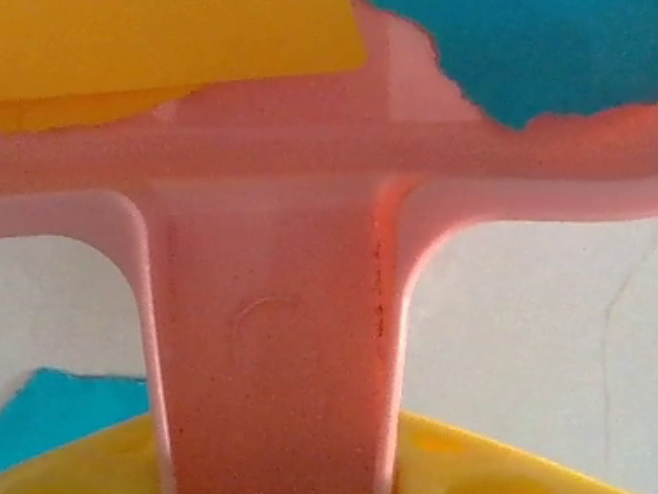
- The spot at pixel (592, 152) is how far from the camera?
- Depth: 8.2 centimetres.
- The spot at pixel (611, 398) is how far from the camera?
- Depth: 14.5 centimetres.
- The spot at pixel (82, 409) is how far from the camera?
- Depth: 12.3 centimetres.
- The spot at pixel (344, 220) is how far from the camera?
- Depth: 6.4 centimetres.
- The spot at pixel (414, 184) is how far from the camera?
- Depth: 6.5 centimetres.
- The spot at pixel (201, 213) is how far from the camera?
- Depth: 6.2 centimetres.
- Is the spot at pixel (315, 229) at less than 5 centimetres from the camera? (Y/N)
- N
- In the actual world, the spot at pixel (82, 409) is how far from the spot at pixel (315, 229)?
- Looks like 8.0 centimetres.
